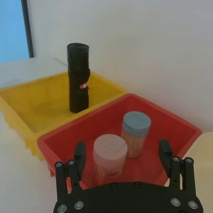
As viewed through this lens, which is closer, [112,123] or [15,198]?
[15,198]

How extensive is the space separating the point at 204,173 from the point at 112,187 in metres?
0.292

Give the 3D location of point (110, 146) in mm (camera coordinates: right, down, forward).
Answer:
(6, 58, 255)

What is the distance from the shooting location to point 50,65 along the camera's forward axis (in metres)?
0.666

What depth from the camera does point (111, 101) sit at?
37.7 centimetres

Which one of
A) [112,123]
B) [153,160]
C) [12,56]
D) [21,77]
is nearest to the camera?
[153,160]

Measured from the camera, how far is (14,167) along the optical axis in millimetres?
311

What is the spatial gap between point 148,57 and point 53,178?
0.324 meters

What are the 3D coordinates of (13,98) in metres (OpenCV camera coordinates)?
(-0.209, -0.018, 0.403)

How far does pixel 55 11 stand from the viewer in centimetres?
61.7

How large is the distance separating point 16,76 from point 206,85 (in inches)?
21.74

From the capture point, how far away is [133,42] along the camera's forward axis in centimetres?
42.7

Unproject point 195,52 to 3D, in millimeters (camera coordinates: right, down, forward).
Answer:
(174, -106, 333)

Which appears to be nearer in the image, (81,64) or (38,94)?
(81,64)

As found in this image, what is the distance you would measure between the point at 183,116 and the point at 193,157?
106 millimetres

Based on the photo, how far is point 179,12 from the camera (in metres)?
0.328

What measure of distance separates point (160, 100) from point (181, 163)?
30.1cm

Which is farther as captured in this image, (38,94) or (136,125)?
(38,94)

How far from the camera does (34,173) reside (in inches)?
11.94

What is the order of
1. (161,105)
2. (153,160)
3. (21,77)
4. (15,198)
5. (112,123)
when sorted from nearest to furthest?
(15,198)
(153,160)
(112,123)
(161,105)
(21,77)

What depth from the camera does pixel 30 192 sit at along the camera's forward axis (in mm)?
277

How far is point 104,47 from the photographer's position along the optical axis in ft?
1.651

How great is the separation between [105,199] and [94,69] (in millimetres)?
500
